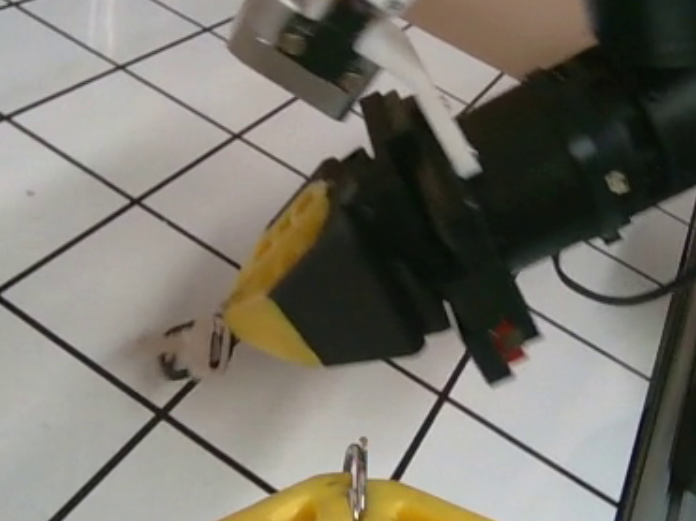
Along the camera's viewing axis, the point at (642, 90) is 8 in out.
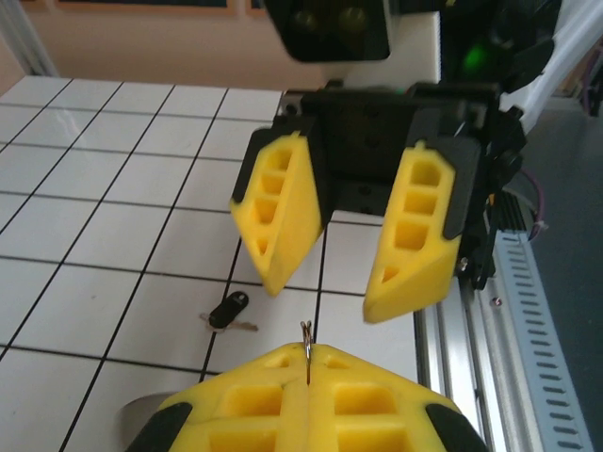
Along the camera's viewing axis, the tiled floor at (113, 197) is 20 in out.
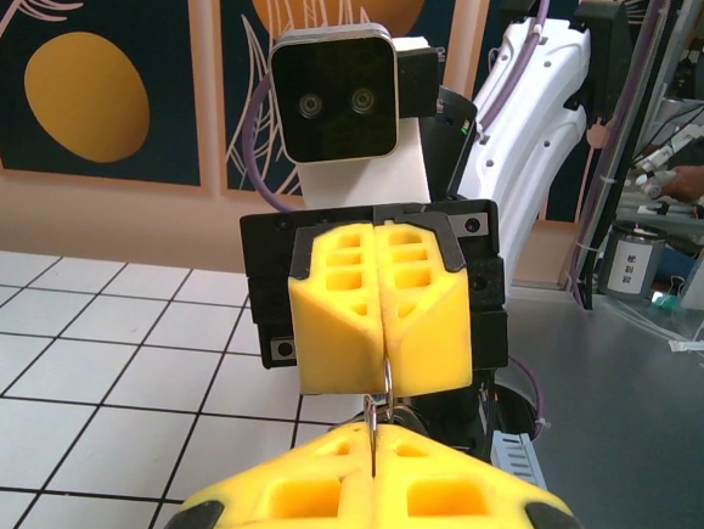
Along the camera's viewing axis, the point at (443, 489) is 3 in out.
